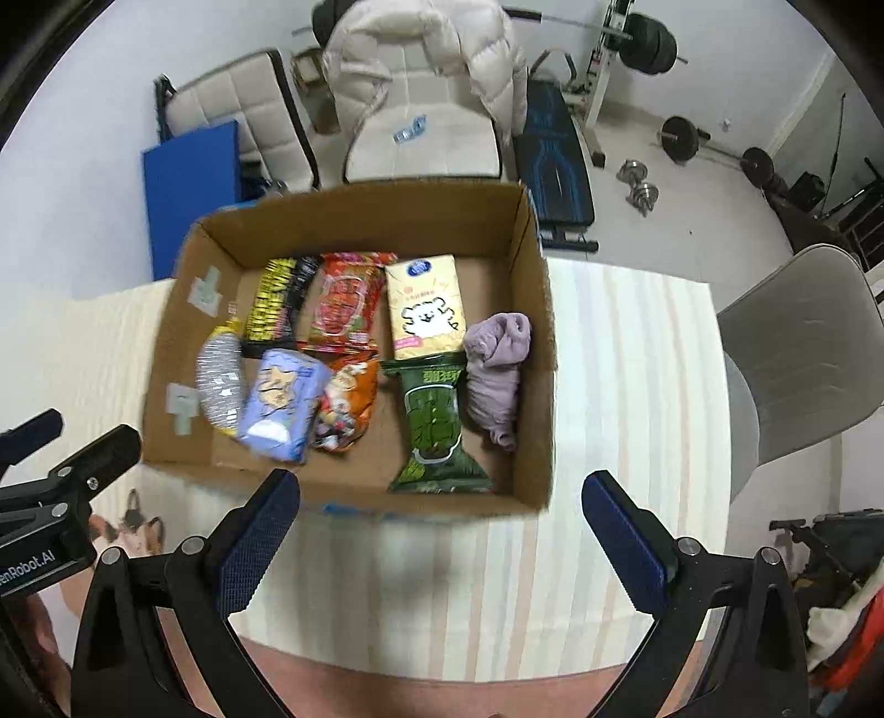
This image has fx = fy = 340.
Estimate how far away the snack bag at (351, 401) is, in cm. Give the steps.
Actual size: about 4.5 cm
Edge pixels: (322, 394), (372, 407)
Apparent size = sqrt((372 - 322)^2 + (407 - 394)^2) = 52 px
Depth = focal length * actual size / apparent size = 340 * 4.5 / 52 = 29.4 cm
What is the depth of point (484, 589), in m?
0.28
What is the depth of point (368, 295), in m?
0.31
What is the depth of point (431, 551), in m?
0.29
